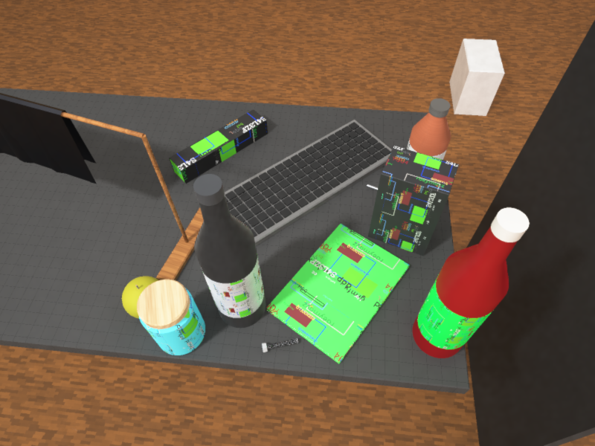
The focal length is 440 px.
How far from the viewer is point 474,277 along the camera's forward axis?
484 mm

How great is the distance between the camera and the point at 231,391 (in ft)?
4.080

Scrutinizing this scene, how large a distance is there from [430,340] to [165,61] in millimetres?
1992

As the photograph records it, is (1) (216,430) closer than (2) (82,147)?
No

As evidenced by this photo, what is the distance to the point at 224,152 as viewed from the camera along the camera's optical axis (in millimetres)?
875

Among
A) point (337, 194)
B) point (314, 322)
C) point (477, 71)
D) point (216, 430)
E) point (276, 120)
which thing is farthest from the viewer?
point (477, 71)

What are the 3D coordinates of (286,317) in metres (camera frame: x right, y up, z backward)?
(-0.017, -0.147, -0.682)

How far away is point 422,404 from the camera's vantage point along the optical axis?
1.215 m

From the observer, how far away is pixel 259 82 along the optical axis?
6.707 feet

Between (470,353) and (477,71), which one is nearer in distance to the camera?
(470,353)

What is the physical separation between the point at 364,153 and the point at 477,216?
34.76 inches

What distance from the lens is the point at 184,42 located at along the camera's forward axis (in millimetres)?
2239

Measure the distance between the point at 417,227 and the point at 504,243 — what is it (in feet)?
0.864

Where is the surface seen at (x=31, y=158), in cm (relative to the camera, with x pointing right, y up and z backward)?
(-42.8, 10.4, -70.5)

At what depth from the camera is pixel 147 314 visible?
1.887 feet

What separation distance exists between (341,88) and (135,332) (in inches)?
63.40

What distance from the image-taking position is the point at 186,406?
48.14 inches

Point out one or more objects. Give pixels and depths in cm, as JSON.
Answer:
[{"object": "keyboard", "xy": [306, 180], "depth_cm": 83.3}, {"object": "box", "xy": [219, 146], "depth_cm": 85.8}, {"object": "bolt", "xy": [278, 344], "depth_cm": 65.8}]
